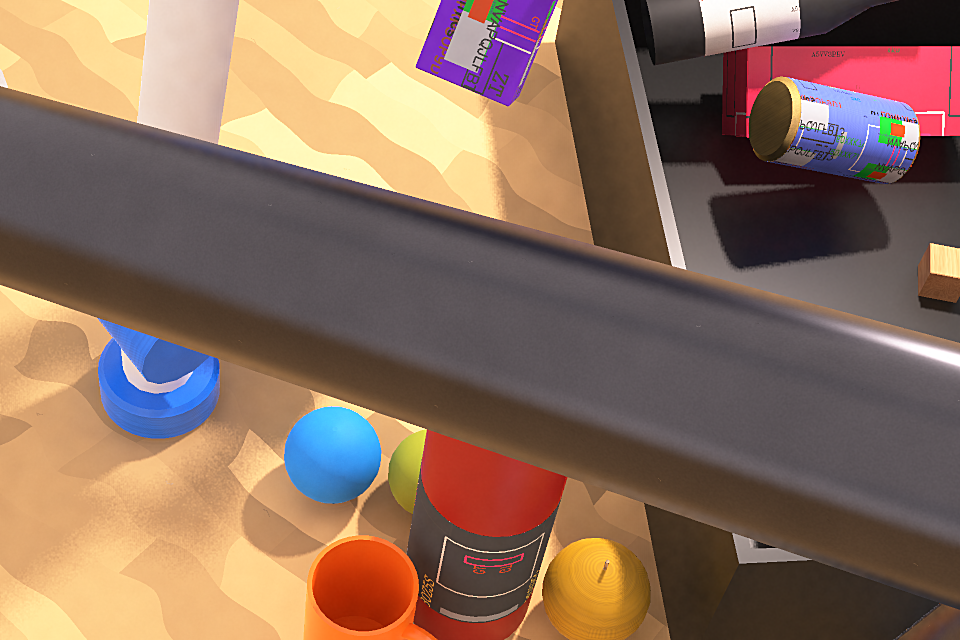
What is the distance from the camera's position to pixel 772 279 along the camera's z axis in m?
1.337

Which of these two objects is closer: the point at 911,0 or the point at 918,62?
the point at 918,62

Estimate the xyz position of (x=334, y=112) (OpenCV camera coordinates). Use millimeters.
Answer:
(-120, -171, 1393)

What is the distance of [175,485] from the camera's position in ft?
3.839

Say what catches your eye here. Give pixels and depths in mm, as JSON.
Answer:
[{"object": "ball", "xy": [332, 455], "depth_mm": 1127}]

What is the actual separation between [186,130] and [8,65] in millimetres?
466

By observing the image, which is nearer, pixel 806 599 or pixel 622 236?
pixel 806 599

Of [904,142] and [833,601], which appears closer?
[833,601]

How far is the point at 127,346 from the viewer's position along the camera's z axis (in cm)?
111.4

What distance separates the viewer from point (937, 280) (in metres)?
1.325

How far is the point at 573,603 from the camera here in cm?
109.0

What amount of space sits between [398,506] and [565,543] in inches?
4.71

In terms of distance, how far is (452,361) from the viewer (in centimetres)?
50.6

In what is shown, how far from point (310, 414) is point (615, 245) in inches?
10.87

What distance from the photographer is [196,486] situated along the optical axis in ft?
3.844

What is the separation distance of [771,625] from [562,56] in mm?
573

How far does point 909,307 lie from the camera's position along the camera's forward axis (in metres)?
1.336

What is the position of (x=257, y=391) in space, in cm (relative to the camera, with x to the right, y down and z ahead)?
(-16.1, 5.2, 122.3)
